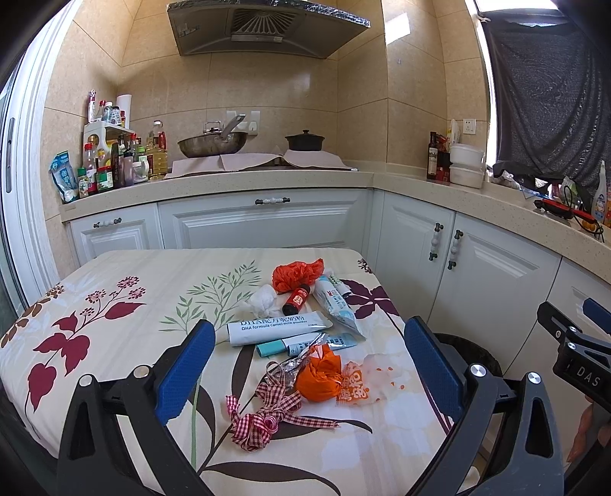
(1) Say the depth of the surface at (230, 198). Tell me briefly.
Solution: Approximately 29 inches.
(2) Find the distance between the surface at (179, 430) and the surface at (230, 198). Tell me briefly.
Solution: About 27 inches, straight-line.
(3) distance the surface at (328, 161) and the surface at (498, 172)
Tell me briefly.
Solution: Somewhere around 31 inches.
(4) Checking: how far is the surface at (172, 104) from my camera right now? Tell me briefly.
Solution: Close to 36 inches.
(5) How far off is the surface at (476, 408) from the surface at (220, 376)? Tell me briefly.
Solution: Around 10 inches.
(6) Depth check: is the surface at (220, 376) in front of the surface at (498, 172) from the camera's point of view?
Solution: Yes
